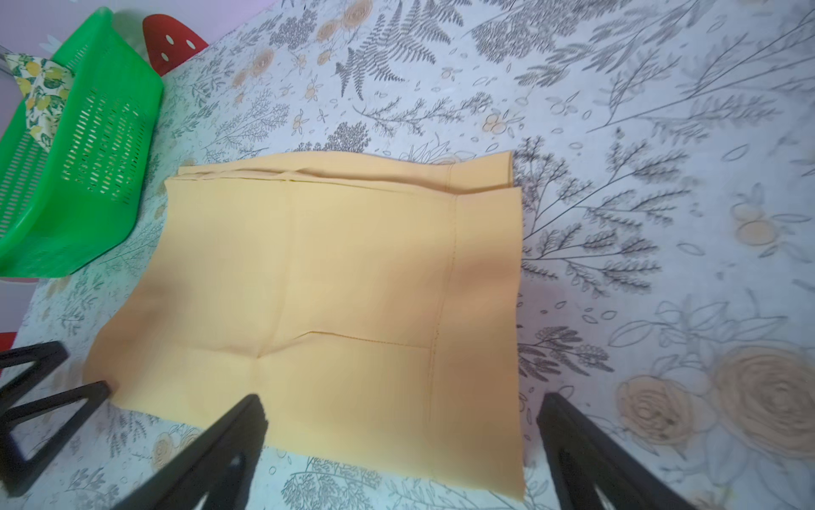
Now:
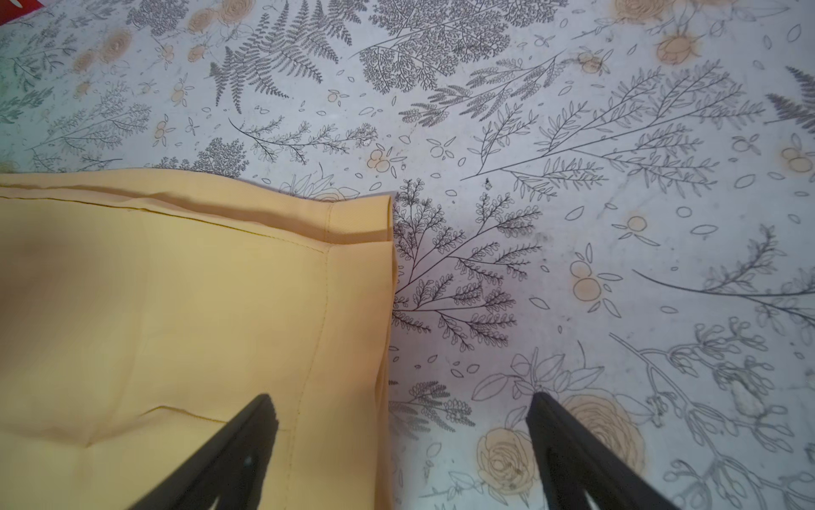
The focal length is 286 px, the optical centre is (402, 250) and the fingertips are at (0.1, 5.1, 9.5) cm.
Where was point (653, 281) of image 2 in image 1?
out of view
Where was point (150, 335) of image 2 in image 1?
[297, 277]
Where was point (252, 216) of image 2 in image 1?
[380, 178]
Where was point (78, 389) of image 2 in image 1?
[248, 317]
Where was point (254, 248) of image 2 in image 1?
[384, 202]
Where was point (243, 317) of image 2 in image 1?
[375, 262]
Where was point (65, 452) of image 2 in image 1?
[242, 361]
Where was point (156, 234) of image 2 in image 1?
[302, 197]
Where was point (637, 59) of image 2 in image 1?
out of view
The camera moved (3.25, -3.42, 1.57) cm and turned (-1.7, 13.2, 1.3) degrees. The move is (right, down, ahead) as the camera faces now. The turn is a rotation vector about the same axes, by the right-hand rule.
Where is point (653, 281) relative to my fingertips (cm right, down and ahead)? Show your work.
Same point in image 1: out of view, so can't triangulate
Estimated depth: about 14.4 cm
Right of the camera = (x - centre x) * depth / focal length = (653 - 402) * 14.4 / 286 = 12.6 cm
Down from the camera = (y - centre y) * depth / focal length = (281 - 250) * 14.4 / 286 = 1.6 cm
Offset = (right, down, depth) - fingertips = (12.6, 1.6, 14.4) - (0.1, 5.1, 9.5) = (12.5, -3.5, 4.9) cm
Is that point where the fingertips would close? no
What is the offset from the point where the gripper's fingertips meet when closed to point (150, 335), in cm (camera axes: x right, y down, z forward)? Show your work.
Same point in image 1: (297, 277)
Lens distortion: small
Without the rotation = (297, 277) rotated by (1.7, -13.2, -1.3) degrees = (215, 275)
Parallax in x = 215 - 150 = 65 px
Pixels from centre = 215 - 402 = -187 px
Depth = (focal length * move right - pixels from centre * move ahead) / parallax = (286 * 3.25 - (-187) * 1.57) / 65 = (929.5 - (-293.59)) / 65 = 1223.09 / 65 = 18.8 cm
Right of the camera: about -16.6 cm
Down from the camera: about 5.2 cm
Offset = (right, down, depth) - fingertips = (-16.6, 5.2, 18.8) - (0.1, 5.1, 9.5) = (-16.7, 0.1, 9.3) cm
Is that point where the fingertips would close? no
